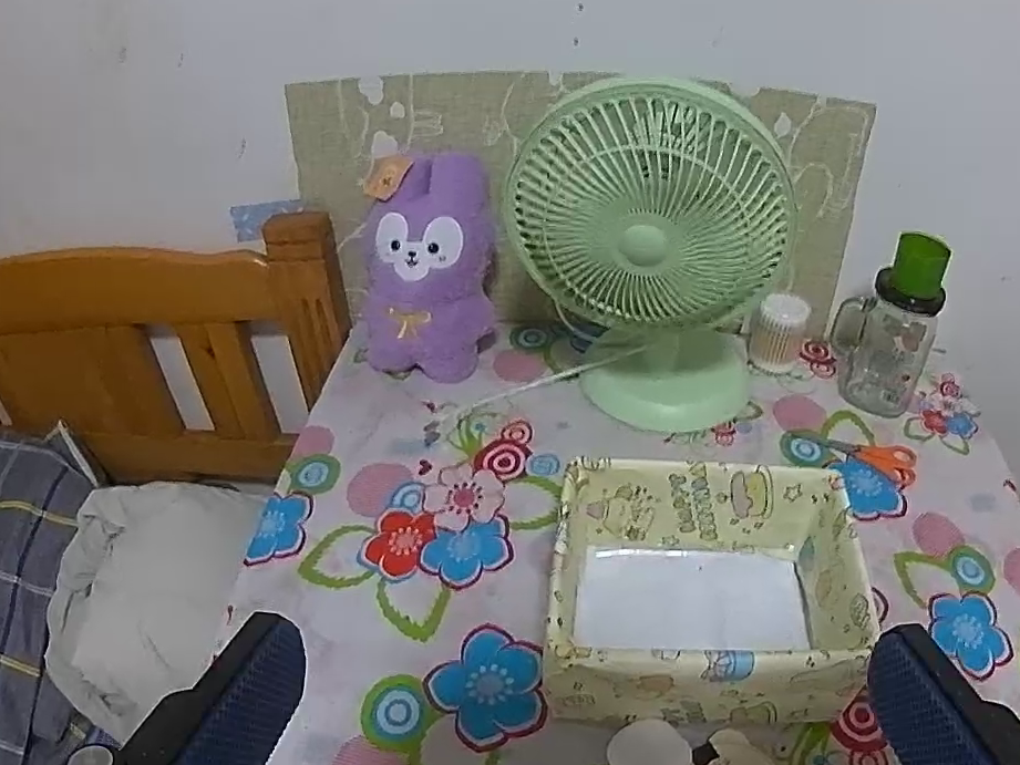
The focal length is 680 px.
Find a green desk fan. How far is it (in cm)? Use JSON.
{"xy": [650, 197], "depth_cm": 44.3}
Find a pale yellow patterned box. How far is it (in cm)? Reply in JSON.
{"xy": [780, 512], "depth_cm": 48.3}
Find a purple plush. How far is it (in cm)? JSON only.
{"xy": [429, 251], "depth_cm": 62.3}
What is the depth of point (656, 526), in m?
0.497
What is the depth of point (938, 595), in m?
0.495
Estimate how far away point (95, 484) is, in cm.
83.8
